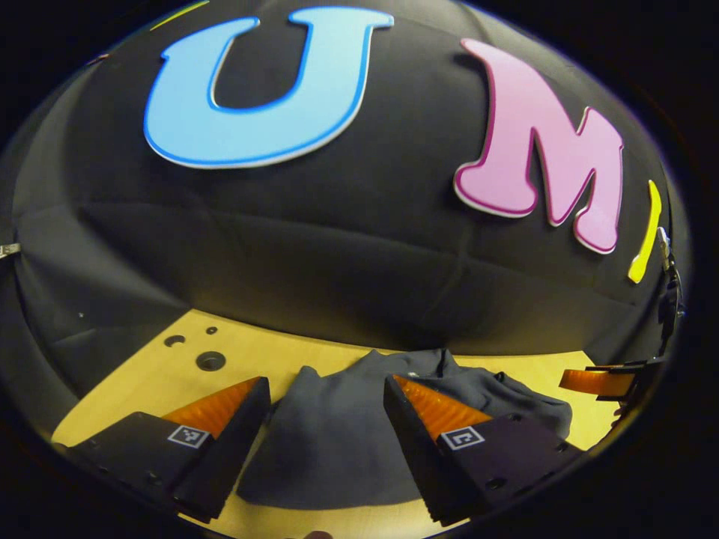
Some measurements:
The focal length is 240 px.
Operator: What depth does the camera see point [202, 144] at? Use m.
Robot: 0.212
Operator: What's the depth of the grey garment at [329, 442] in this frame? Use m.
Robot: 0.226
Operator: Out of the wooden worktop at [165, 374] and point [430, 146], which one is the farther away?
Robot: wooden worktop at [165, 374]
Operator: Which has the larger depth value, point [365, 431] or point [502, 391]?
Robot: point [502, 391]
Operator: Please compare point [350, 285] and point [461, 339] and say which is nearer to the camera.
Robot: point [350, 285]
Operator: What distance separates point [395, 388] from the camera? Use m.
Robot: 0.126
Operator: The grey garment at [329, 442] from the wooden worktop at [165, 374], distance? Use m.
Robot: 0.288
